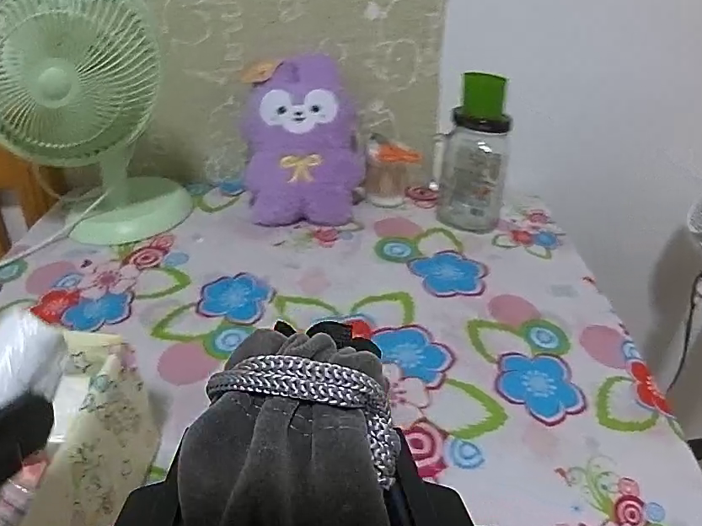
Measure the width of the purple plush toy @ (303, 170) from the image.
0.129 m
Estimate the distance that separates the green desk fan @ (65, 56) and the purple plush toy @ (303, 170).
0.297 m
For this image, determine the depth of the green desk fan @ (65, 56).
0.435 m
